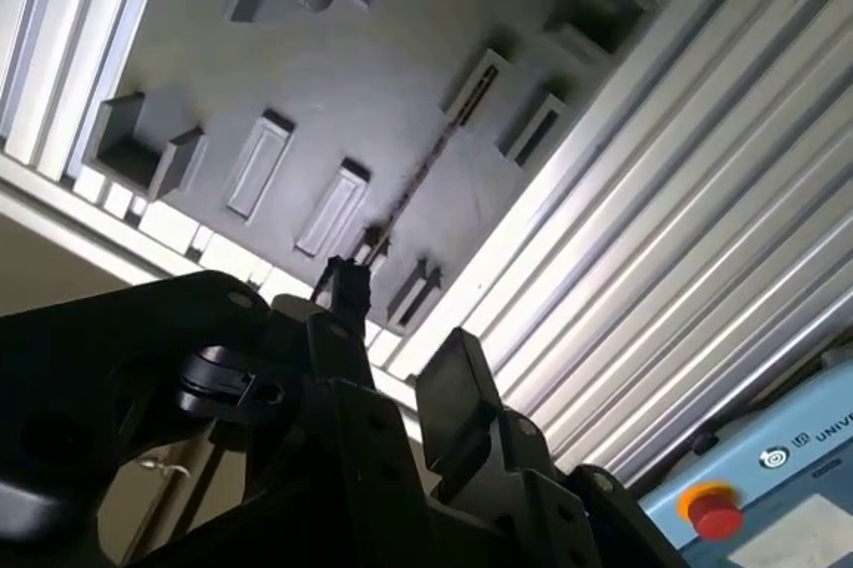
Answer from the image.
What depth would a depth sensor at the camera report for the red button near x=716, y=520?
35.4cm
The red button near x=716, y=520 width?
2.8cm
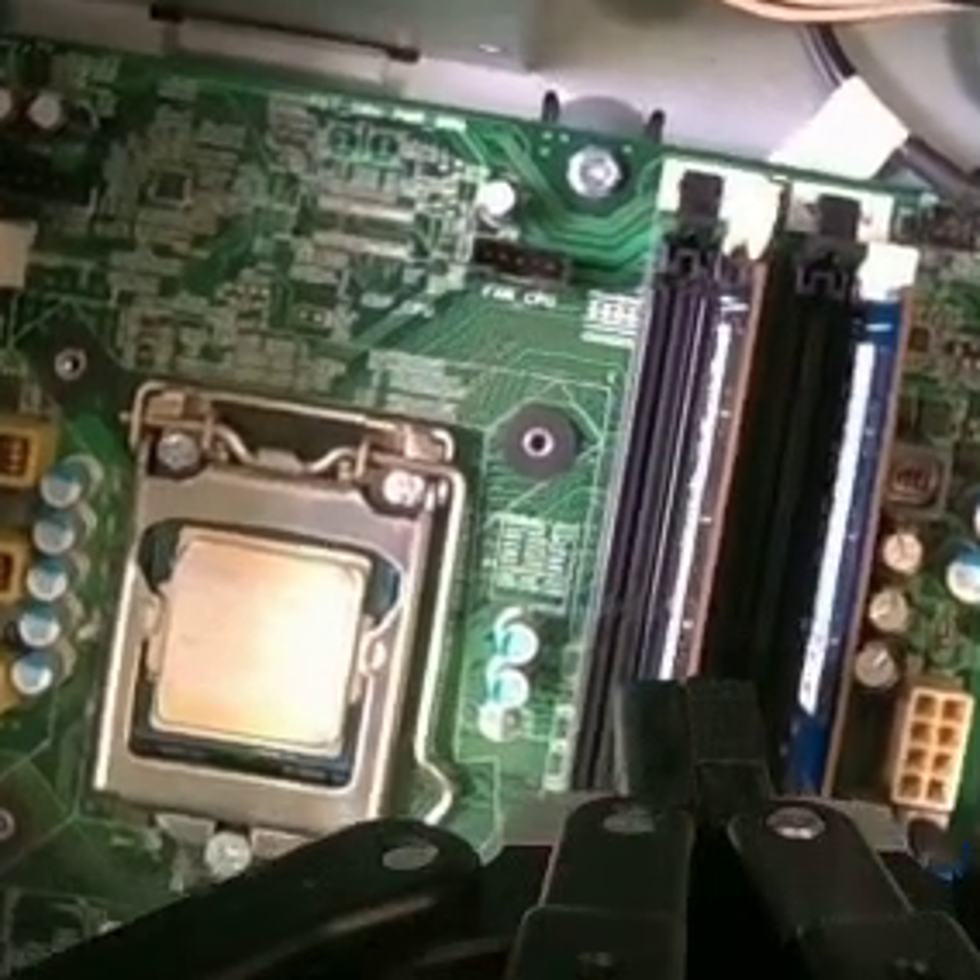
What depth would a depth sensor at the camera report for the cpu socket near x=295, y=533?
21.3cm
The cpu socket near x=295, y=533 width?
5.1cm
